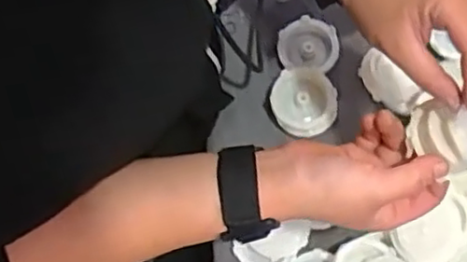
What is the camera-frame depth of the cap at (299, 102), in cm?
61.8
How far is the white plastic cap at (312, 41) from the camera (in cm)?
64.0
